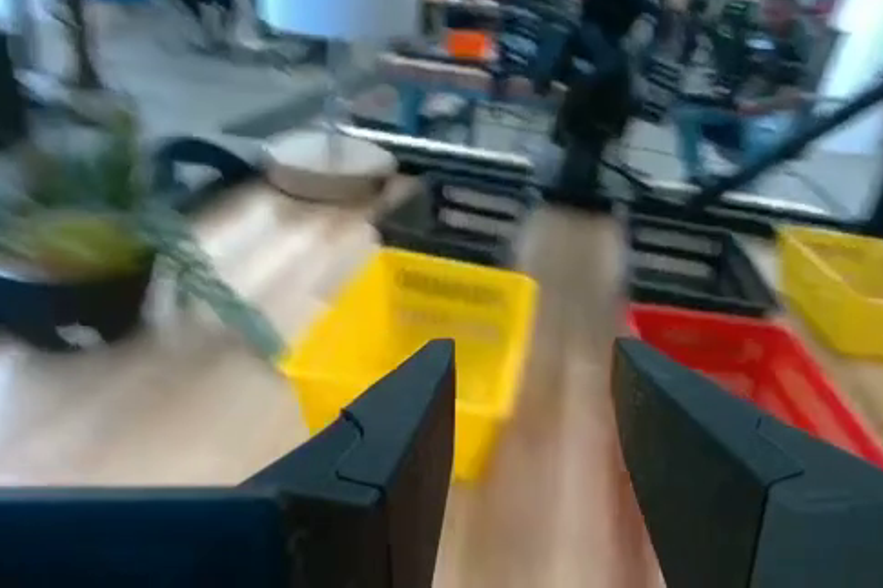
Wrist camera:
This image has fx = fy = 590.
### If this photo were flipped top-to-bottom, on which side would the red basket seen at (741, 350) appear, left or right?
1: right 2: left
1

### If this photo were flipped top-to-bottom, on which side of centre would the red basket seen at (741, 350) be: right or left?
1: left 2: right
2

